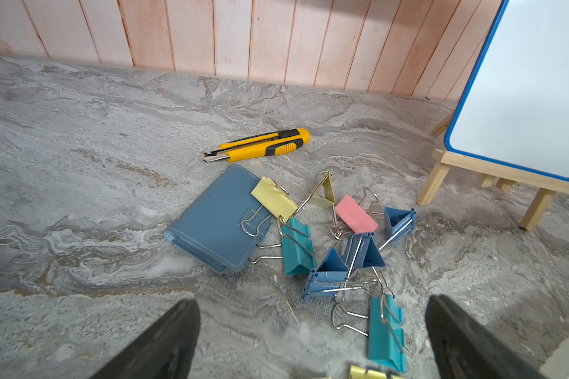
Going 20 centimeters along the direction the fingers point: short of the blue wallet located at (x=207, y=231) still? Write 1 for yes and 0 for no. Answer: 0
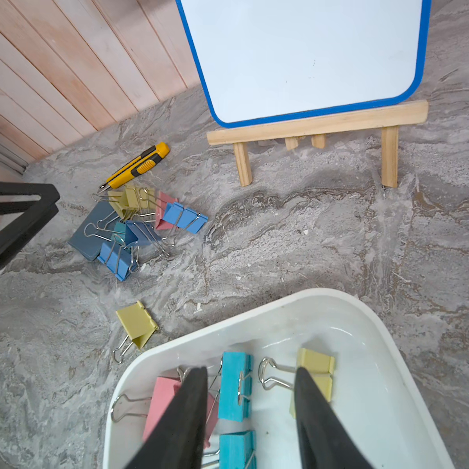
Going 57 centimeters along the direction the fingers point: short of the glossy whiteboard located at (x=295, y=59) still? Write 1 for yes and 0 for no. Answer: 0
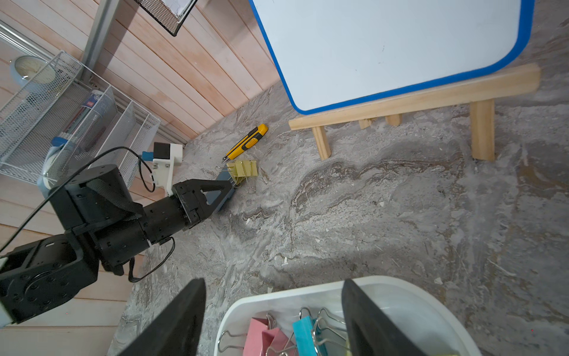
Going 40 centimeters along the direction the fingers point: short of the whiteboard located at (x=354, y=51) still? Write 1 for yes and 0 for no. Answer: 0
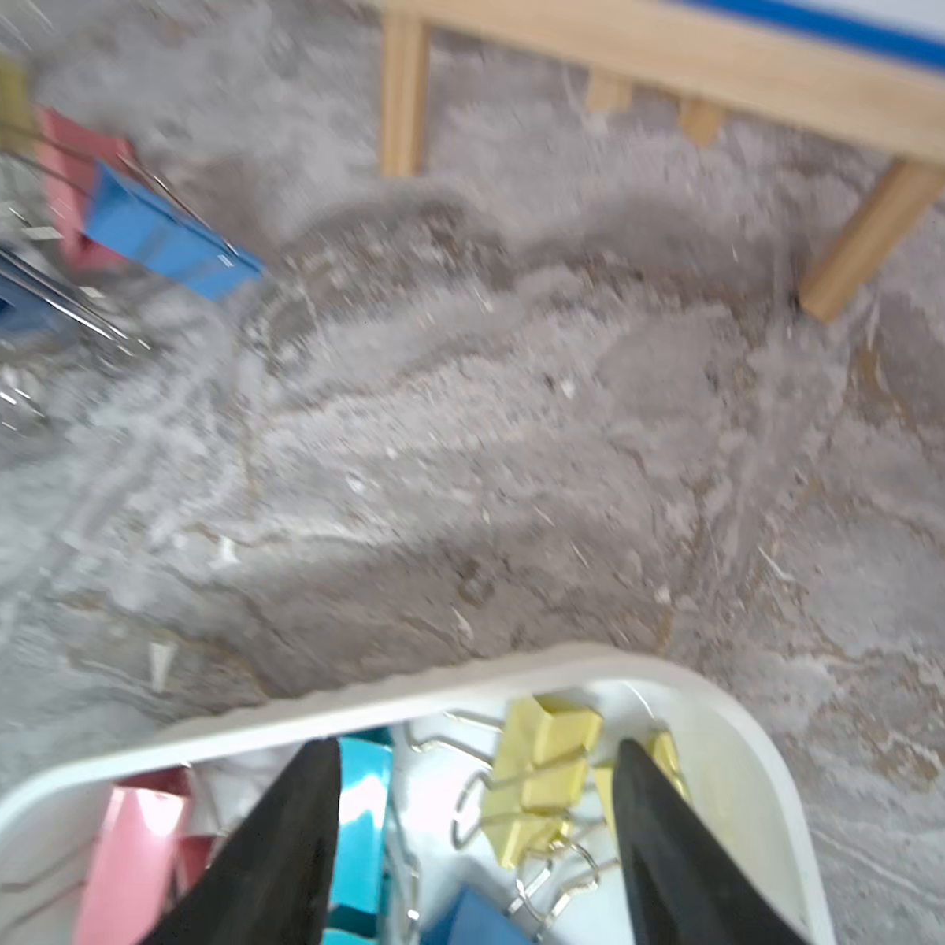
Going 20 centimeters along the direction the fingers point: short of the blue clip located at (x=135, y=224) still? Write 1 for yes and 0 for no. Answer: 0
